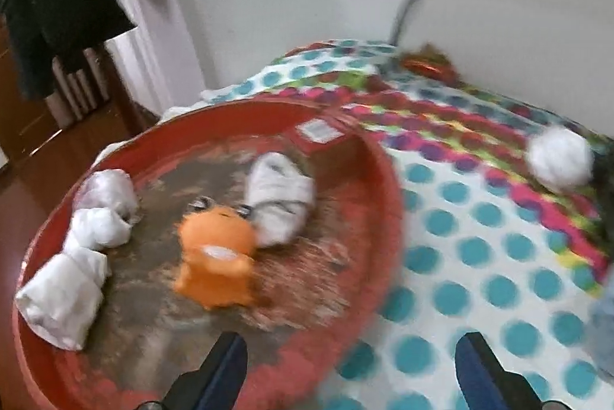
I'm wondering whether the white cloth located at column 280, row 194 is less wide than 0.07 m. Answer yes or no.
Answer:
Yes.
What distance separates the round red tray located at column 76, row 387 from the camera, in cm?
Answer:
18.9 cm.
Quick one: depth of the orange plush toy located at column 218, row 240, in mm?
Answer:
217 mm.
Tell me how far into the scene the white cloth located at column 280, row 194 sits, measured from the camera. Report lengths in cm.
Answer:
24.3 cm.
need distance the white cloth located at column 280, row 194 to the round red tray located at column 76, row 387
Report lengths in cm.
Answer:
20.6 cm.
